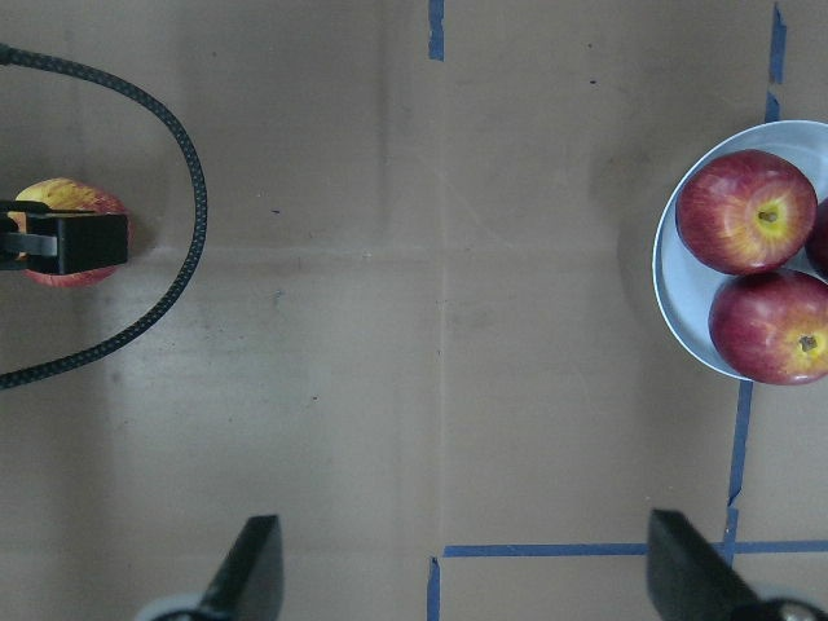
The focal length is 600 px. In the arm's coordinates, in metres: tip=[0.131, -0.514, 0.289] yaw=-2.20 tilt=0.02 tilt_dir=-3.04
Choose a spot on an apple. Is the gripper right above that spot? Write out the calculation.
Apple: pixel (745, 210)
Spot straight below the gripper: (430, 343)
Gap right in the picture ~ 0.191 m
Gap up in the picture ~ 0.089 m
Picture right, in the arm's axes = (cos(yaw), sin(yaw)) = (cos(-2.20), sin(-2.20)) = (-0.589, -0.808)
Picture up, in the arm's axes = (-sin(yaw), cos(yaw)) = (0.808, -0.589)
Move = gap right * picture right + gap up * picture up = 0.191 * (-0.589, -0.808) + 0.089 * (0.808, -0.589) = (-0.041, -0.207) m
New position = tip + move = (0.131, -0.514) + (-0.041, -0.207) = (0.090, -0.721) m
Length of the move = sqrt((-0.041)**2 + (-0.207)**2) = 0.211 m
Lined up (within 0.02 m)? 0.211 >= 0.02, so no
